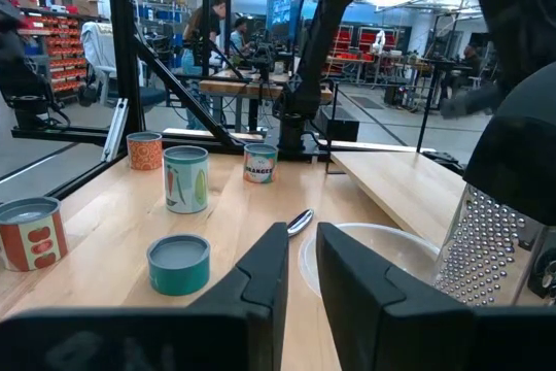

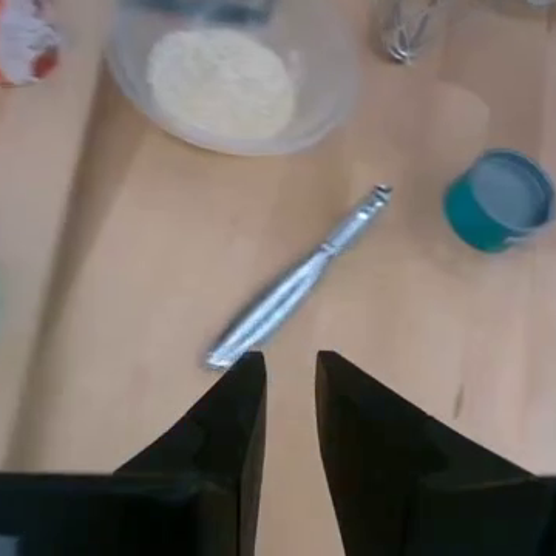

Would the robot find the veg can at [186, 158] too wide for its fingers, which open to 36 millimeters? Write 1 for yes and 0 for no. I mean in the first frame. 1
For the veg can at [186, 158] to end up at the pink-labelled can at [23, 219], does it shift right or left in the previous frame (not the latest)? left
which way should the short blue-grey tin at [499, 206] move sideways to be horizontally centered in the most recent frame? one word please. left
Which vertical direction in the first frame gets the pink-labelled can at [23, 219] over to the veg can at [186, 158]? up
